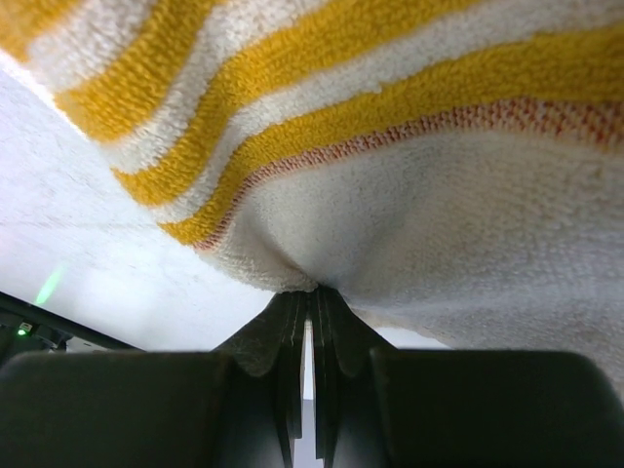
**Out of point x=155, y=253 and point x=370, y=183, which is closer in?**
Point x=370, y=183 is the nearer one.

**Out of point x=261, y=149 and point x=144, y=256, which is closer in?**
Point x=261, y=149 is the nearer one.

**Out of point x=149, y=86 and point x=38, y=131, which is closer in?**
Point x=149, y=86 is the nearer one.

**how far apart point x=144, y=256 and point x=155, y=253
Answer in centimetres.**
Approximately 1 cm.

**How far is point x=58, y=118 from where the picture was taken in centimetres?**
About 9 cm.

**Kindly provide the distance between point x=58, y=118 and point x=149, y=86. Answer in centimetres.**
Straight line: 4 cm.

